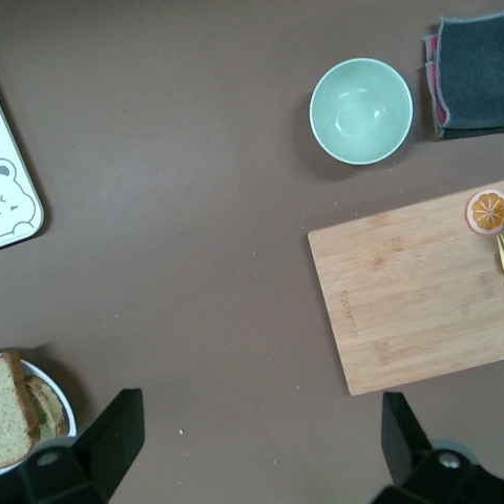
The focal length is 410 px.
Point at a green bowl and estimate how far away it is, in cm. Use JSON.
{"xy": [361, 100], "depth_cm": 50.4}
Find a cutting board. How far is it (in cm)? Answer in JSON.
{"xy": [415, 284], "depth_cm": 54.0}
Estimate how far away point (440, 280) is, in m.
0.538
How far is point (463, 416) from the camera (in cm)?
57.9
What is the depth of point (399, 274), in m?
0.539
